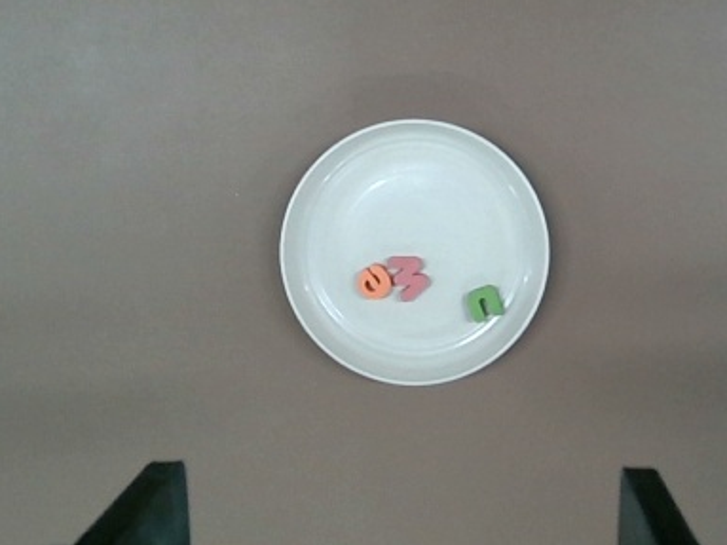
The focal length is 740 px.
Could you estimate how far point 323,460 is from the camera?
605mm

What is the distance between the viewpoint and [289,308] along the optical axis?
586 mm

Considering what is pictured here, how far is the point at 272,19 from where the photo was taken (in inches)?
21.54

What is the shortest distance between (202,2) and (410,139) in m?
0.19

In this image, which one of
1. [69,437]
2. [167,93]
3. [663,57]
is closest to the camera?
[663,57]

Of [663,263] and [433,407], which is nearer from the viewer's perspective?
[663,263]

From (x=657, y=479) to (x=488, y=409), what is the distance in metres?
0.45

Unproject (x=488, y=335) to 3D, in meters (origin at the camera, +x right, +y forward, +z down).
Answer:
(0.096, 0.557, 0.047)

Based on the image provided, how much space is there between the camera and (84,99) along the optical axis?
1.894ft

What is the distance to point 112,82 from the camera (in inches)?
22.52

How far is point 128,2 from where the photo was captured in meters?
0.56

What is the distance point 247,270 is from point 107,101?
0.17 meters

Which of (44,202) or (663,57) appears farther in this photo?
(44,202)

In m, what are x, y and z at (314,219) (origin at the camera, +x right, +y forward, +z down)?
(-0.035, 0.553, -0.040)

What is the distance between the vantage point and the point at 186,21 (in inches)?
21.89

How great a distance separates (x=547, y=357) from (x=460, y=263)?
0.10 metres

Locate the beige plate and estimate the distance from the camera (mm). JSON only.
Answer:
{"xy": [340, 213], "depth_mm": 558}

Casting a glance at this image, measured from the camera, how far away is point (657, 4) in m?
0.51
